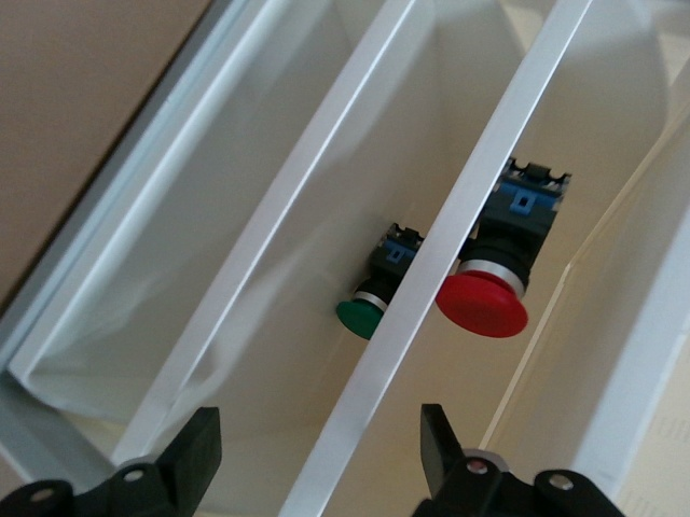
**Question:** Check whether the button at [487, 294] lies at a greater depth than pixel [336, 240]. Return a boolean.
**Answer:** false

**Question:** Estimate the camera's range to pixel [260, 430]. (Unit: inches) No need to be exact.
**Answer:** approximately 10 in

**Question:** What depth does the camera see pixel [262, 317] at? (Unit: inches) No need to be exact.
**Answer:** approximately 7 in

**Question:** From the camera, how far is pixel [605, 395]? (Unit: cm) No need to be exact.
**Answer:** approximately 13 cm

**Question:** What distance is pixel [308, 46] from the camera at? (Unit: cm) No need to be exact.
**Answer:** approximately 24 cm

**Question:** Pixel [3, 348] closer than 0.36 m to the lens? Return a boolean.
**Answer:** true

